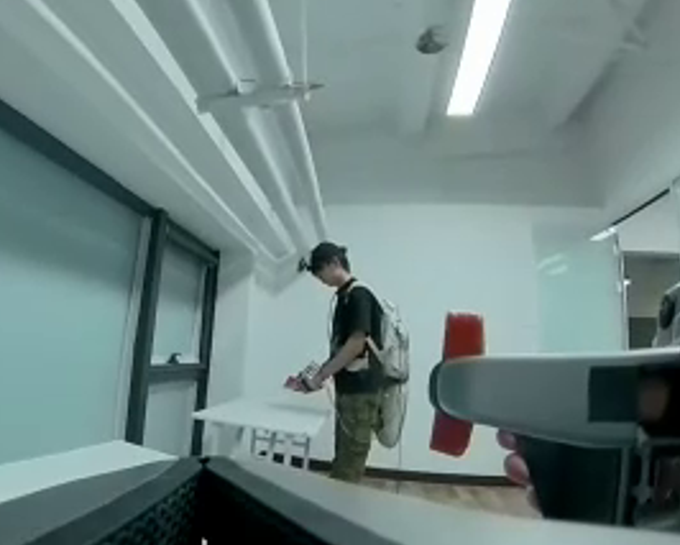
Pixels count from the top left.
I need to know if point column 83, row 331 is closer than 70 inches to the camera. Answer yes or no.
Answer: yes
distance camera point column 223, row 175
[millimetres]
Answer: about 1968 millimetres
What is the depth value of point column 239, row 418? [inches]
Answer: about 68.3 inches
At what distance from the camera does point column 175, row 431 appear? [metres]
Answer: about 2.297 metres
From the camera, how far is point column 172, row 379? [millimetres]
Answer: about 2231 millimetres
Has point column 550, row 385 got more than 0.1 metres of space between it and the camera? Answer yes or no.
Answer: yes
